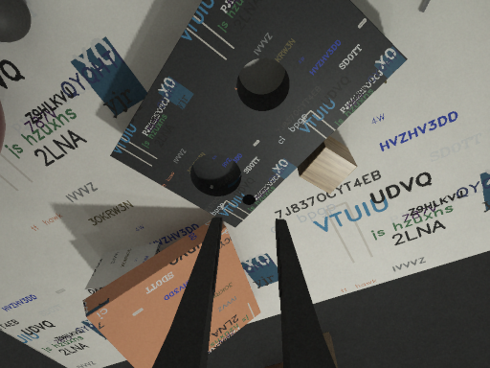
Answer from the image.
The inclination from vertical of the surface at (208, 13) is 90 degrees.
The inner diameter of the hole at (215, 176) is 47 mm.
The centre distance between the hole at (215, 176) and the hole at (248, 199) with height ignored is 41 mm.
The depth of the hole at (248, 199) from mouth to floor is 13 mm.
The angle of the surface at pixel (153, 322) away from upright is 56 degrees.
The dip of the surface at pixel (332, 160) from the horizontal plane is 0 degrees.
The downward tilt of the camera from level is 55 degrees.
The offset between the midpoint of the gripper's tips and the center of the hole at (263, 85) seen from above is 27 mm.
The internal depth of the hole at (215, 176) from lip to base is 17 mm.
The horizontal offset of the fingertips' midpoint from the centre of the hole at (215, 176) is 66 mm.
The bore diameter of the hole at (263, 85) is 41 mm.
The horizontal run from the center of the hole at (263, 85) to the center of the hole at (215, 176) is 92 mm.
